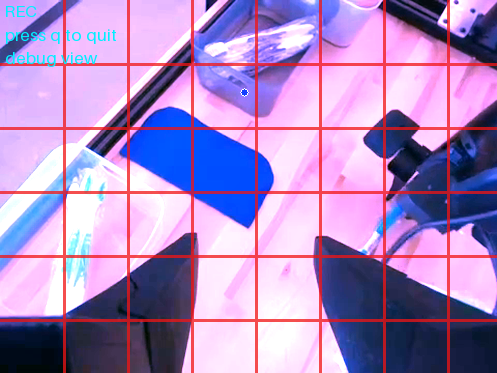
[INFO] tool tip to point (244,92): 366 mm
